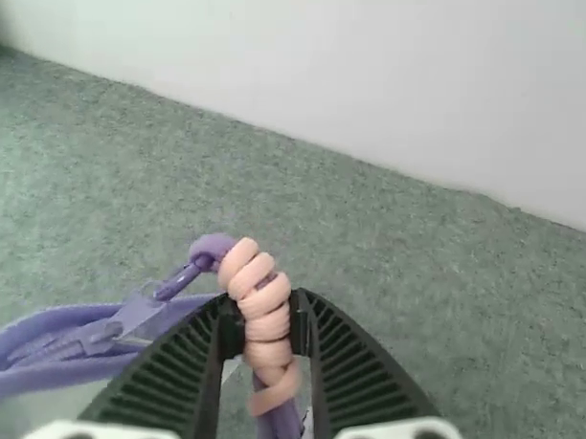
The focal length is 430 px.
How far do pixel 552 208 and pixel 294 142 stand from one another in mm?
294

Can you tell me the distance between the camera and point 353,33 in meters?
0.396

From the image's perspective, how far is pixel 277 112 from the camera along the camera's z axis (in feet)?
1.605

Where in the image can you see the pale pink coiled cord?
[259, 296]

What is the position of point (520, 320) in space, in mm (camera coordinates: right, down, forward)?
(207, 93, 392)

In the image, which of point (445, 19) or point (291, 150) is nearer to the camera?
point (445, 19)

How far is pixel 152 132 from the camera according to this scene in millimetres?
483

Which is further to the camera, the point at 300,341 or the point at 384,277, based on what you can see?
the point at 384,277

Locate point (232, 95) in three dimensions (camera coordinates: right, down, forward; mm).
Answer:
(-69, -141, 491)

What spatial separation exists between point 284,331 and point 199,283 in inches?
10.74

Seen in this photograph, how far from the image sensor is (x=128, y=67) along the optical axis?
50.7 centimetres

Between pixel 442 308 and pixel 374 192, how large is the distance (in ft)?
0.466

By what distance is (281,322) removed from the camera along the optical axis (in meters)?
0.117

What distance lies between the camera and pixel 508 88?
38.9 centimetres

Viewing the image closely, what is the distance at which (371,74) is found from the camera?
1.381 ft

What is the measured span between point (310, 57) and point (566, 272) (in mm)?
335

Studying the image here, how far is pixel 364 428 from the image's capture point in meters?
0.077

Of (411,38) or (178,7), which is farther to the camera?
(178,7)
